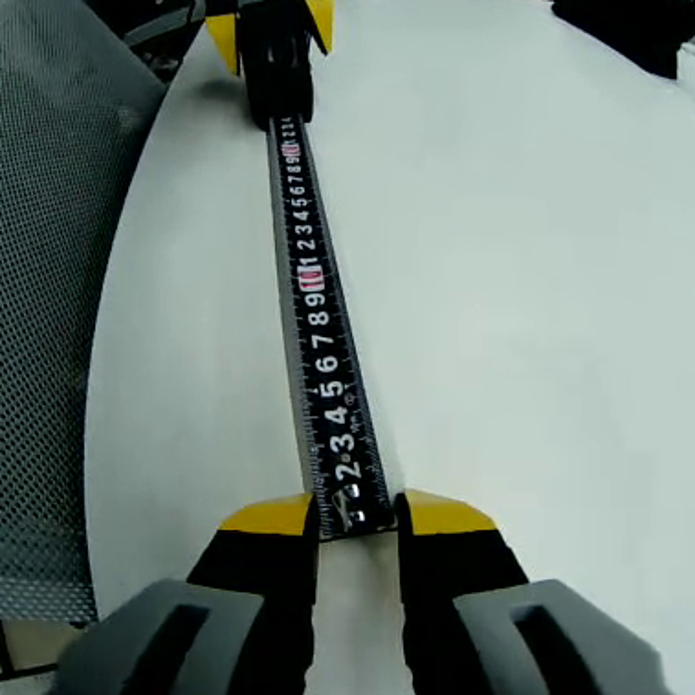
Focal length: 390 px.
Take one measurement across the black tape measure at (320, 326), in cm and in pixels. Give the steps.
Real size: about 2.5 cm
Endpoints: (286, 334), (347, 320)
Size in pixels = sqrt((347 - 286)^2 + (334 - 320)^2) = 63 px
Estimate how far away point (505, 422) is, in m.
0.137
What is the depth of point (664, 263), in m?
0.169
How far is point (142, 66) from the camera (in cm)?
29.0
